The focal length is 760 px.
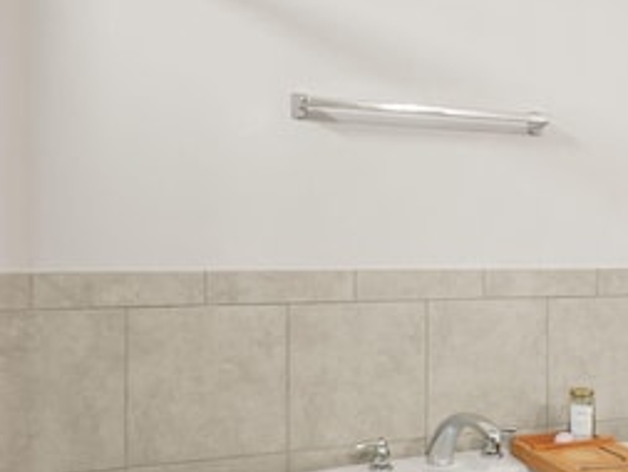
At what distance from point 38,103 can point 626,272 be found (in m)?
1.33

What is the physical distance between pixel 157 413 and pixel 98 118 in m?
0.58

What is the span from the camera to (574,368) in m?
1.73

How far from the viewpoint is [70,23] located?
5.14ft

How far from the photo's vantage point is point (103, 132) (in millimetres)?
1572

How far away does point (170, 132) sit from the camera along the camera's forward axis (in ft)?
5.23

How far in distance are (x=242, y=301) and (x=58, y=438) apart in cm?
41

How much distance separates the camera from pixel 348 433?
1630mm

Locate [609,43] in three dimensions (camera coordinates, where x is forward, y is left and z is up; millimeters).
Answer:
(1795, -730, 477)

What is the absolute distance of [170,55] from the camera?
160 centimetres

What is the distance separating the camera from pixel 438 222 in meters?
1.69

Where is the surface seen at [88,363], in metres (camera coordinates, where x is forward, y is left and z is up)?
(1.54, 0.41, -0.24)

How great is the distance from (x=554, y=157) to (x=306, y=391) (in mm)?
789

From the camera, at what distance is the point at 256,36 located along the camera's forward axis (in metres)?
1.63

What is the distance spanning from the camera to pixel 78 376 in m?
1.53

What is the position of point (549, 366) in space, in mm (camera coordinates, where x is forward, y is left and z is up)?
(1719, -555, -307)

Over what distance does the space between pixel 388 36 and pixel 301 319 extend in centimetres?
65

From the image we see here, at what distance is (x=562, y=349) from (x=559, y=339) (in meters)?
0.02
